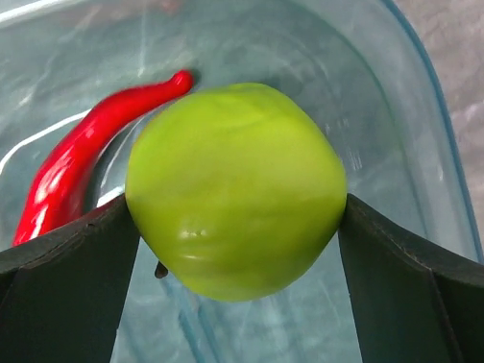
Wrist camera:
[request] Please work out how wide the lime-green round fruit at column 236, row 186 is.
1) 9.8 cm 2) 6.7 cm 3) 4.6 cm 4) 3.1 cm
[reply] 2
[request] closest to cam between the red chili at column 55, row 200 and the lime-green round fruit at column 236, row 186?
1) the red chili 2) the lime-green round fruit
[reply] 2
